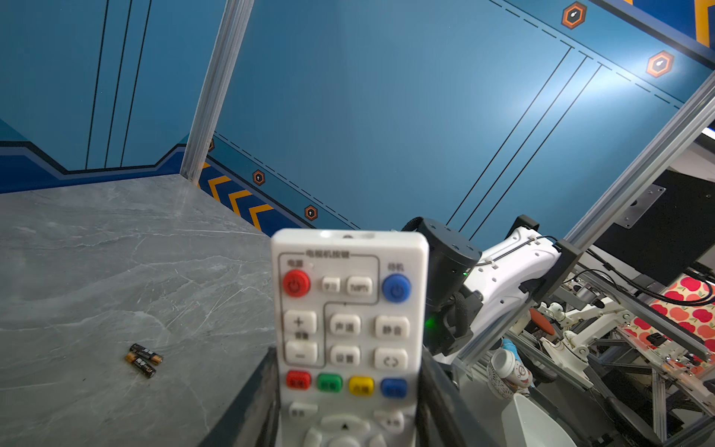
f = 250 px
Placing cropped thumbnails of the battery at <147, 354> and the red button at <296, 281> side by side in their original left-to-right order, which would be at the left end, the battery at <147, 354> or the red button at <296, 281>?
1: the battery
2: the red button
1

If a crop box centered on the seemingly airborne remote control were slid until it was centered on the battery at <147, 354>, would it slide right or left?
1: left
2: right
1

